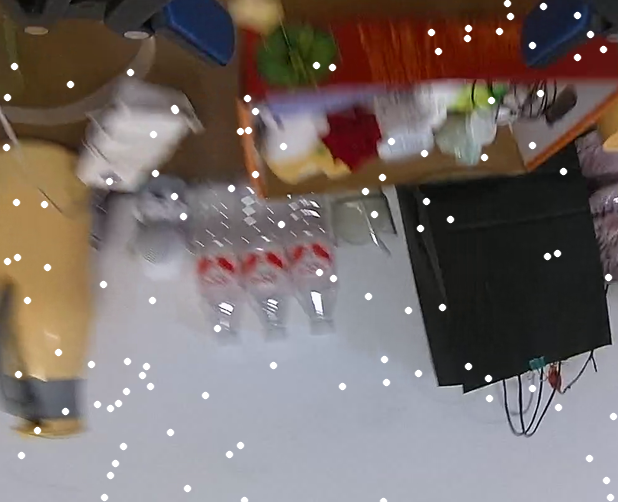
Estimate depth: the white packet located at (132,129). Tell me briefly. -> About 38 cm from the camera.
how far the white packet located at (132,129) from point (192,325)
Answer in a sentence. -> I'd say 33 cm.
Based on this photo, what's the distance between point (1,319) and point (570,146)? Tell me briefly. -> Around 74 cm.
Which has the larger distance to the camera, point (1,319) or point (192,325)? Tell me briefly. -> Looks like point (192,325).
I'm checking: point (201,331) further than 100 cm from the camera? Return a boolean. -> False
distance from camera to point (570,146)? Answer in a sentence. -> Point (570,146) sits about 58 cm away.
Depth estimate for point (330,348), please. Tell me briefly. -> About 64 cm from the camera.
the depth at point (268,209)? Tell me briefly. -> About 63 cm.
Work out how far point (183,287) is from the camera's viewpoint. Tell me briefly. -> Close to 64 cm.
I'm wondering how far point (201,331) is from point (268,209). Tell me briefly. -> ~20 cm
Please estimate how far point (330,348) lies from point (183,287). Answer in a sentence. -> I'd say 22 cm.
